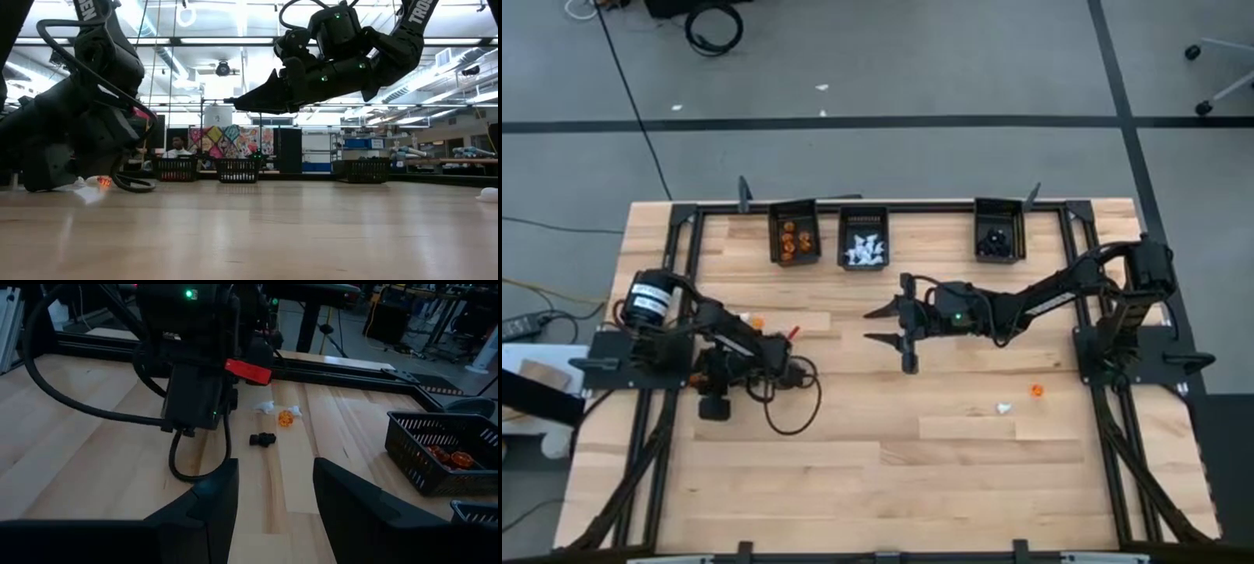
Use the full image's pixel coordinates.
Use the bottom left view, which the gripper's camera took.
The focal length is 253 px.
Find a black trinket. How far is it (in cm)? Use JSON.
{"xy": [262, 440], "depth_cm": 32.4}
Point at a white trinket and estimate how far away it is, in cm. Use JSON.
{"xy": [264, 406], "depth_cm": 40.7}
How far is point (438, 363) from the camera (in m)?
3.460
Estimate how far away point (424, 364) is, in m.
3.354
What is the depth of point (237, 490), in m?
0.098
